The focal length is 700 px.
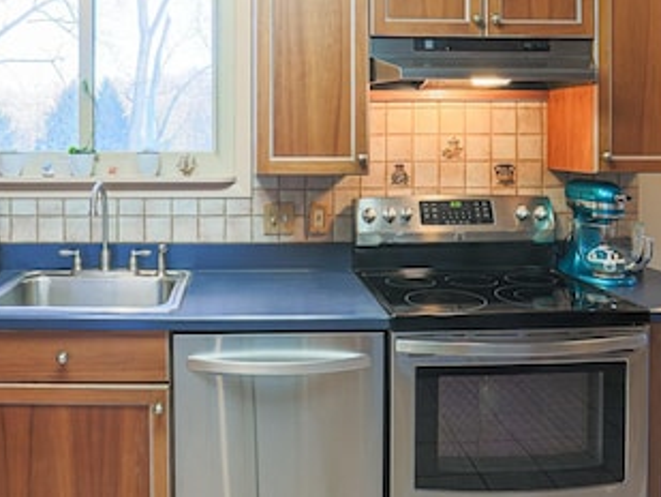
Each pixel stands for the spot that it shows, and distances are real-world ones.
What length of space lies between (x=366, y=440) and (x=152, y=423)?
0.60 meters

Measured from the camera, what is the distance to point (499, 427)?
2076mm

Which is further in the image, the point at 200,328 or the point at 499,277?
the point at 499,277

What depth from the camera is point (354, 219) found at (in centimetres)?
257

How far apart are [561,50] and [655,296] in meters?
0.83

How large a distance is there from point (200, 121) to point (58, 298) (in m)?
0.83

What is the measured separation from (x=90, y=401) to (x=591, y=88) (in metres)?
1.88

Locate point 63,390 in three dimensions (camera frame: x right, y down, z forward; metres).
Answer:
(-0.75, 0.39, 1.94)

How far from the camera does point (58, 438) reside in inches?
77.3

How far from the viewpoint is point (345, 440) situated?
6.64 ft

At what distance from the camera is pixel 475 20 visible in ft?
7.50

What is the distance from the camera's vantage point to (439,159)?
269cm

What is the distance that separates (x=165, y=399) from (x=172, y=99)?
1164 mm

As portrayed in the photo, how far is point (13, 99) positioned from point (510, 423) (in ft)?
6.70

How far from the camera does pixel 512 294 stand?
89.3 inches

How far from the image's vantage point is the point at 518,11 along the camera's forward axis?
230cm

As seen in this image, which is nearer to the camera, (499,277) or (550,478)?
(550,478)

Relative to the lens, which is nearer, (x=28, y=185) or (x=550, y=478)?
(x=550, y=478)

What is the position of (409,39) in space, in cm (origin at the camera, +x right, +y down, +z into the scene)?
(26, -69, 227)

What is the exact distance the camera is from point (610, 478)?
214cm

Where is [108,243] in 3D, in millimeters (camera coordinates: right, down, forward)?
(-822, -22, 2532)
